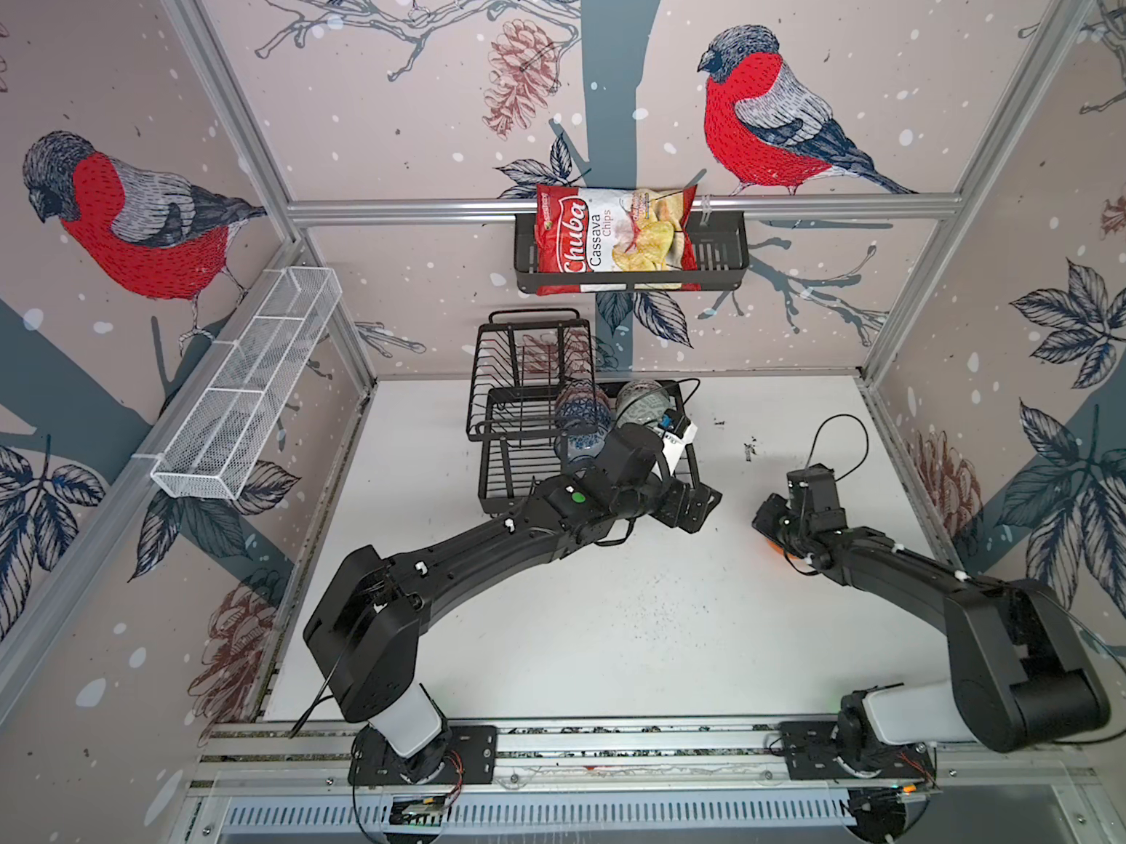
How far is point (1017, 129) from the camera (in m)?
0.850
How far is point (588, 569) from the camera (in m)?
0.935
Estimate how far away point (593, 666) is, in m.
0.831
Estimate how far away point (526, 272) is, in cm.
96.1
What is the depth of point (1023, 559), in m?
0.845
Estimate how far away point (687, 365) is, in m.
1.273
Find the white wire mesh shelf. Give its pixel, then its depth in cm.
(221, 437), 73.0 cm
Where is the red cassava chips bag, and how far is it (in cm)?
(580, 229), 90.7 cm
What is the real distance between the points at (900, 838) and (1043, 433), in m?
0.602
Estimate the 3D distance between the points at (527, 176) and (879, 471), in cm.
90.4
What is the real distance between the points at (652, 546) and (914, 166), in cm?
81.0
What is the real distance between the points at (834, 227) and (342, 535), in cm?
111.7
